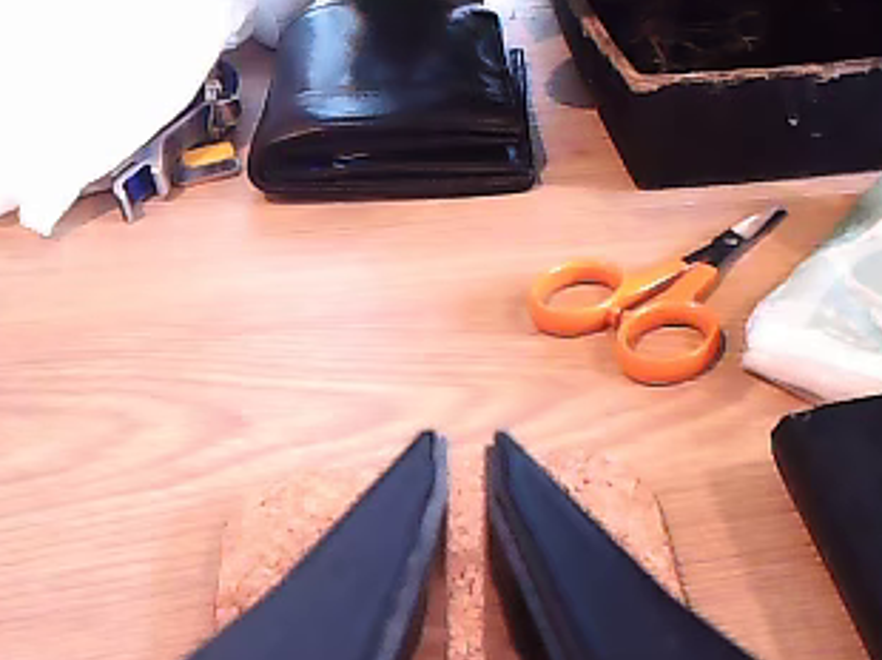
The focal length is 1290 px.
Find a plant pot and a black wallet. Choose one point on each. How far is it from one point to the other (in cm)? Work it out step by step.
Plant pot: at (843, 115), depth ≈ 41.0 cm
Black wallet: at (388, 106), depth ≈ 43.0 cm
Difference in the image plane ≈ 14.5 cm
Depth difference = 43.0 − 41.0 = 2.0 cm
Straight-line distance = √(difference in the image plane² + depth difference²) = √(14.5² + 2.0²) = 14.6 cm
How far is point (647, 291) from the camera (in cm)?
36.5
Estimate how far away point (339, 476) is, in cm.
31.2
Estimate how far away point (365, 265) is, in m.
0.392
